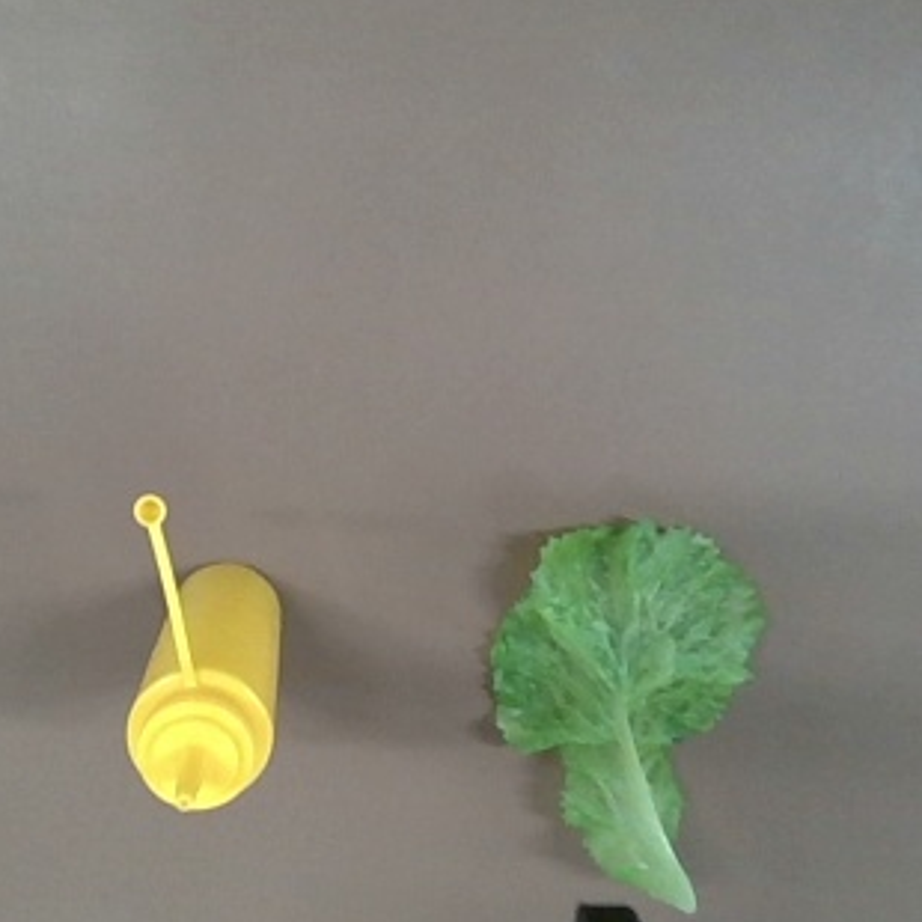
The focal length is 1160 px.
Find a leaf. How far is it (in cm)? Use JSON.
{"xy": [626, 667], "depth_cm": 49.8}
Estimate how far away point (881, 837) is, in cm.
53.9
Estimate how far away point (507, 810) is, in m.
0.534
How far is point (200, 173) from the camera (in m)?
0.470
